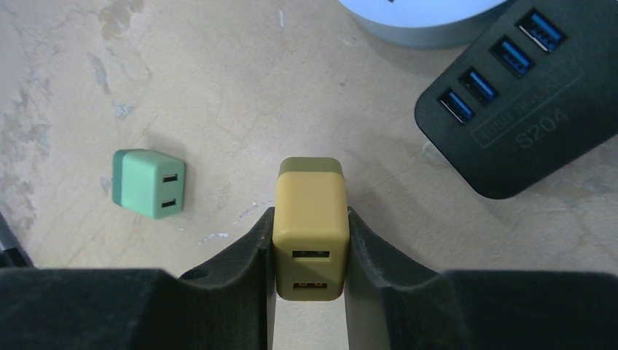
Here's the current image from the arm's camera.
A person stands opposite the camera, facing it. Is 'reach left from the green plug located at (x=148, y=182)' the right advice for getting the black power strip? yes
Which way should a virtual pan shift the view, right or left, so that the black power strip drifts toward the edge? left
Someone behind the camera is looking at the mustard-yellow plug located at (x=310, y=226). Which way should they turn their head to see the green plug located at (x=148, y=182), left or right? left
